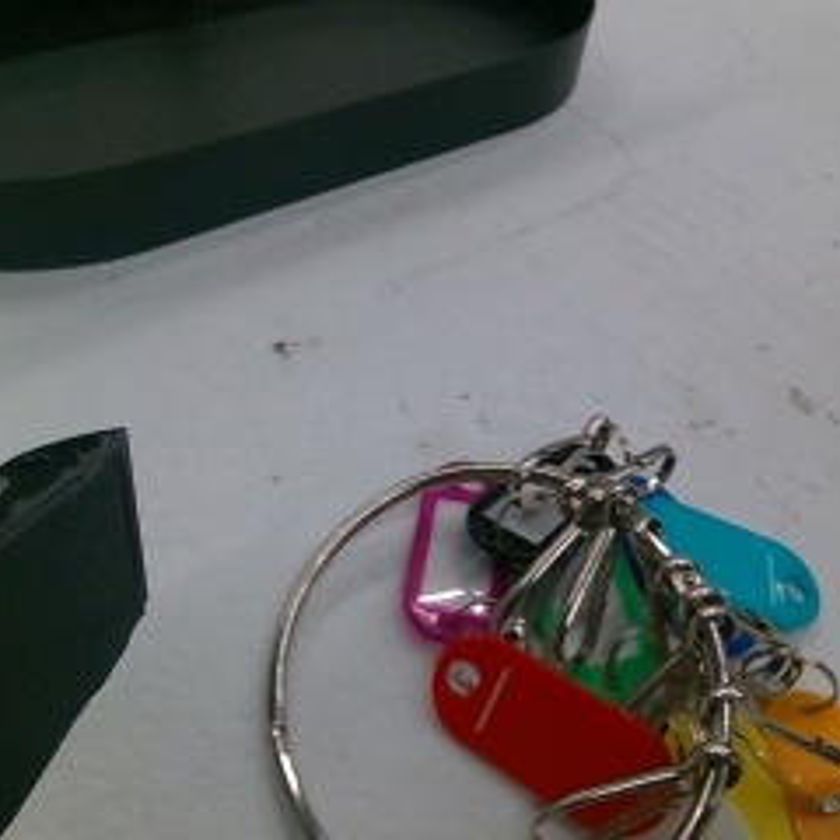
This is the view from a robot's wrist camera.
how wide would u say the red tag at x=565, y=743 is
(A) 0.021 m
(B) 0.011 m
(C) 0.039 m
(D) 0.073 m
(A) 0.021 m
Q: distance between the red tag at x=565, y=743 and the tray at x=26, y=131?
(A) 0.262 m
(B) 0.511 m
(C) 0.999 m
(A) 0.262 m
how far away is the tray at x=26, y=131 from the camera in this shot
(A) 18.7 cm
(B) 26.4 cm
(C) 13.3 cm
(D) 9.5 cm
(B) 26.4 cm
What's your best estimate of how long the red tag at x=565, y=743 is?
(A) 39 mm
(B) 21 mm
(A) 39 mm
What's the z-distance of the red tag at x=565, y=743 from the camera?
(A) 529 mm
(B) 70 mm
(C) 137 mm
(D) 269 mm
(C) 137 mm
